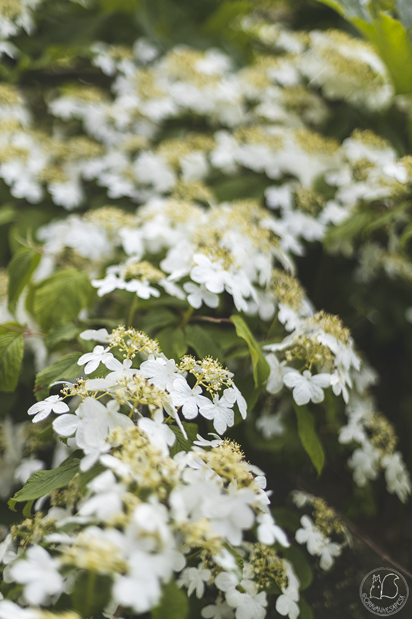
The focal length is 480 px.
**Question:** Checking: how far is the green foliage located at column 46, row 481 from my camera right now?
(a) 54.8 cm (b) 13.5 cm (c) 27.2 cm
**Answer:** (c)

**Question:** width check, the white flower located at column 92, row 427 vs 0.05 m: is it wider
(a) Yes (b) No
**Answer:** (b)

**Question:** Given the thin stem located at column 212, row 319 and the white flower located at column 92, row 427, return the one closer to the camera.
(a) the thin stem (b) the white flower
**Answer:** (b)

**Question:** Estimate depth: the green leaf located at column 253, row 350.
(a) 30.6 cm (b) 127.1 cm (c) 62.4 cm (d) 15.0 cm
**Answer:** (a)

